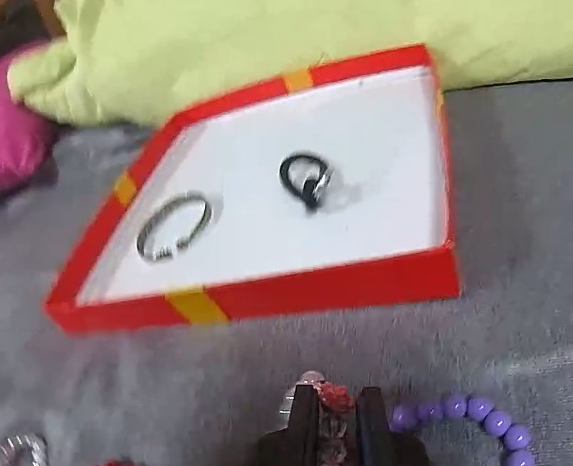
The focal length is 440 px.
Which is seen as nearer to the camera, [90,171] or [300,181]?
[300,181]

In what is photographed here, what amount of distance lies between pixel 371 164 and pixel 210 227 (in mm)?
115

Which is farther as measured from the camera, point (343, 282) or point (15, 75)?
point (15, 75)

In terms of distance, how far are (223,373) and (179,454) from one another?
0.04m

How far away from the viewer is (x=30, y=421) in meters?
0.22

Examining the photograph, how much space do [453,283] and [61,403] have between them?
226mm

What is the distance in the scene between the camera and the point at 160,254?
0.29m

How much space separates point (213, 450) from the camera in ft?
0.54

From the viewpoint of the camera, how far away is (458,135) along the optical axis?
29.4 centimetres

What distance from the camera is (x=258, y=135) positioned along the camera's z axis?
379 mm

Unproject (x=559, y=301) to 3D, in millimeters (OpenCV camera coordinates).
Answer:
(118, 27, 161)

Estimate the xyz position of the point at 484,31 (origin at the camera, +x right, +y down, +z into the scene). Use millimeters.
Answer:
(164, -180, 323)

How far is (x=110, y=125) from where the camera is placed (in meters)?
0.55

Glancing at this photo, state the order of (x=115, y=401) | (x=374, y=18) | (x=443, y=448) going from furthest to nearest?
1. (x=374, y=18)
2. (x=115, y=401)
3. (x=443, y=448)

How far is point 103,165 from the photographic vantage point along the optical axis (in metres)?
0.55

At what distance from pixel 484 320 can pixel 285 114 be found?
0.919 feet

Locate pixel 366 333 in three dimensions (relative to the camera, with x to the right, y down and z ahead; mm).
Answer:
(35, 44, 186)

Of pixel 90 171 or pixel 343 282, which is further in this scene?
pixel 90 171

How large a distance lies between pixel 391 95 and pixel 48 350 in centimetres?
33.2

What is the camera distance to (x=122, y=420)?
19.6 centimetres

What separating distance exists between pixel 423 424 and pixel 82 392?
0.621ft

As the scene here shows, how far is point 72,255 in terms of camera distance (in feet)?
1.00

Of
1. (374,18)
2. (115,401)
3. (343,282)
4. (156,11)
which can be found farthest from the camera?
(156,11)
